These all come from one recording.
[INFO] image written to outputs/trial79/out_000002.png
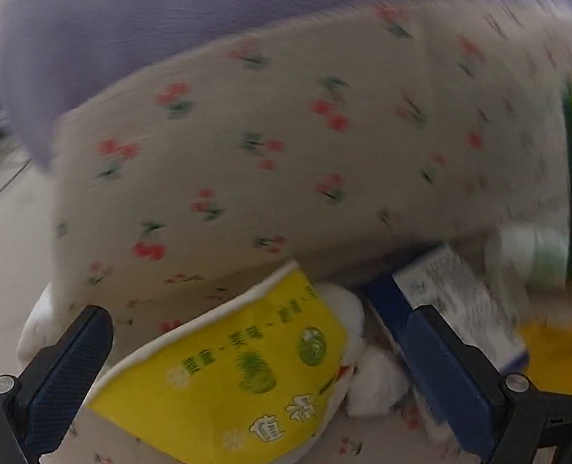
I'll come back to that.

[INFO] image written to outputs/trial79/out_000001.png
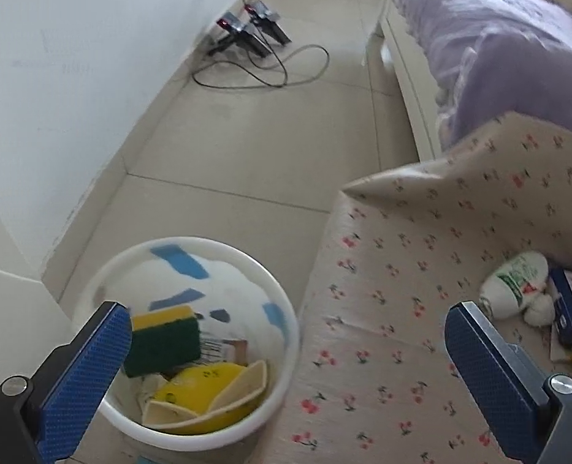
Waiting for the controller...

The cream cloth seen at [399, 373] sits 11 in from the camera.
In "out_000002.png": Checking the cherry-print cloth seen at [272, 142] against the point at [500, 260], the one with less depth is the cherry-print cloth seen at [272, 142].
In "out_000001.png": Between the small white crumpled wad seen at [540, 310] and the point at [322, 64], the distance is 46 in.
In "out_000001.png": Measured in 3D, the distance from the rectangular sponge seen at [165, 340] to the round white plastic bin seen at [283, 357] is 5 in.
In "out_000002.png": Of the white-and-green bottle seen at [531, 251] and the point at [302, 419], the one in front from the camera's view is the point at [302, 419].
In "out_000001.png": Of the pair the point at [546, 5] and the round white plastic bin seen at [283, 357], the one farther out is the point at [546, 5].
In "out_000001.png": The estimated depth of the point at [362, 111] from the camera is 42 in.
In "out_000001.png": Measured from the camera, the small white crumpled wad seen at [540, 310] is 12 in away.
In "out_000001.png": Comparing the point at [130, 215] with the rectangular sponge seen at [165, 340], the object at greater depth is the point at [130, 215].
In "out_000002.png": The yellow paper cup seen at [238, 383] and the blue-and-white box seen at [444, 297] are 5 in apart.
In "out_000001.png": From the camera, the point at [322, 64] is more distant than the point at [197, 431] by 37 in.
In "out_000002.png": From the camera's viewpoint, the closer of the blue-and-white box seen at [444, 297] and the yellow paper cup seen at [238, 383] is the yellow paper cup.
